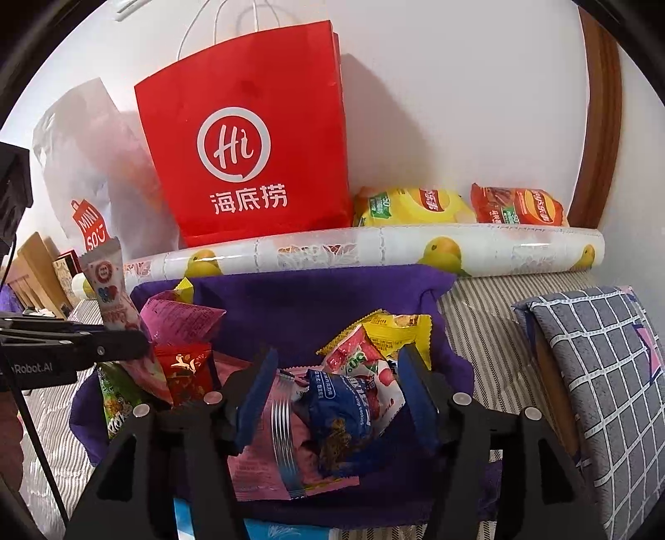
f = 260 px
Input: Please tell me the depth of the spot at pixel (279,495) as seen from the camera. I need it in cm. No need to be exact. Return JSON.
Output: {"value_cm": 9}
Input: Note to self: check how much farther the spot at pixel (213,229) is from the camera than the spot at pixel (375,290). I need it in cm. No need to be exact. Return JSON.
Output: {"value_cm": 6}
Input: How far is the spot at pixel (304,91) from me, looking through this camera, in cm? No need to be exact. Return JSON.
Output: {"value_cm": 18}
Input: How distant is the spot at pixel (402,96) from the spot at pixel (279,495), in cm? No need to be exact. Return JSON.
Output: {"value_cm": 42}
